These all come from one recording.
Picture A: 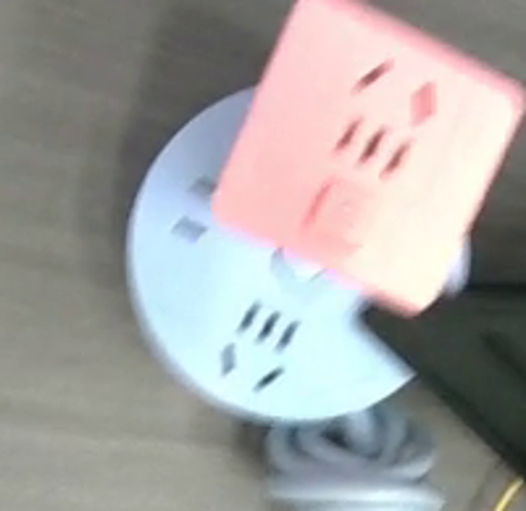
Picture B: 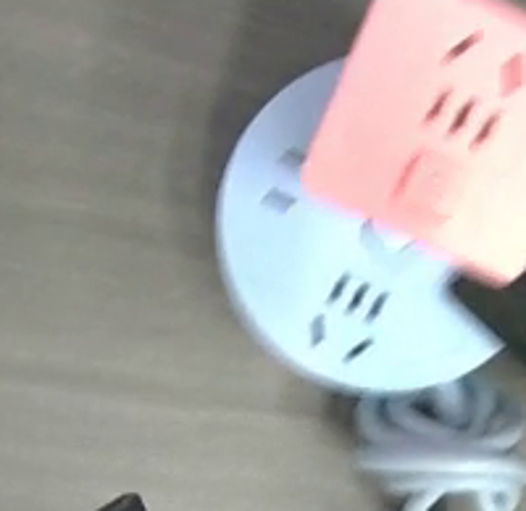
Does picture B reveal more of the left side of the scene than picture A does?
Yes
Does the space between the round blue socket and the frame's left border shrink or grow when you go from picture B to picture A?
Shrink
